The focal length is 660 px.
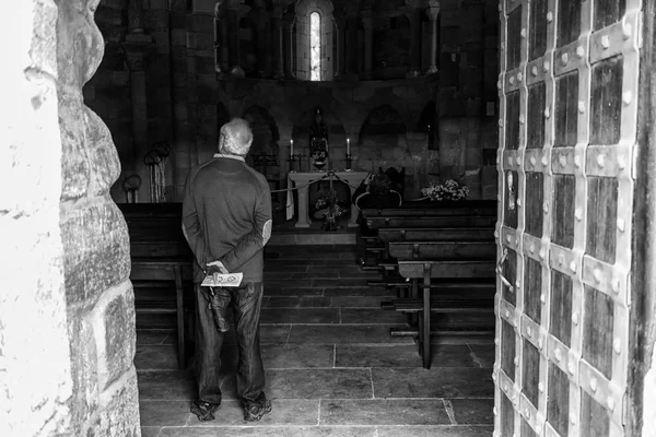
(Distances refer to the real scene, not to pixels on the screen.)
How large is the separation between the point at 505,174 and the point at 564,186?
2.18ft

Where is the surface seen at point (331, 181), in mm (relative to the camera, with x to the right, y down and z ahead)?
(77, -736, 13273)

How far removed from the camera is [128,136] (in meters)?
10.9

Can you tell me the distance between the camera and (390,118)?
51.0 ft

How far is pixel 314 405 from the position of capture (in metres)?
4.08

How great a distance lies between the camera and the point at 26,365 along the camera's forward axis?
1.66 meters

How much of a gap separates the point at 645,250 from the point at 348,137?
1353 centimetres

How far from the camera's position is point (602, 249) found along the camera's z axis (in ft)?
6.17

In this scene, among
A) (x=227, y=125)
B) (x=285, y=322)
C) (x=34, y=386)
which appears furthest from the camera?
(x=285, y=322)

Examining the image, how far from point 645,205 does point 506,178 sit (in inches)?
44.8

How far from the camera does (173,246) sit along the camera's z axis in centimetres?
538

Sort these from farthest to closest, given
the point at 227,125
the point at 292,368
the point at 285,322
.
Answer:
the point at 285,322 → the point at 292,368 → the point at 227,125

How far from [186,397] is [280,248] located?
20.3 ft

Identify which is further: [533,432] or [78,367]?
[533,432]

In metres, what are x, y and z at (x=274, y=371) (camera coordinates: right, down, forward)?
(-0.38, 1.09, 4.71)

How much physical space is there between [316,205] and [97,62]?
10.6 meters

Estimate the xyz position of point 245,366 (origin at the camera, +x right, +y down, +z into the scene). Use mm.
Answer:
(-483, 867, 3867)

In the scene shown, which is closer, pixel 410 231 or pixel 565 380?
pixel 565 380

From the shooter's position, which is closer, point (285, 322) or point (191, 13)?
point (285, 322)

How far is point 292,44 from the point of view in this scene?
15.7m

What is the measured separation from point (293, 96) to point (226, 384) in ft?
36.1

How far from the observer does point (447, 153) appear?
12141 millimetres

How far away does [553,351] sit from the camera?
2.26m
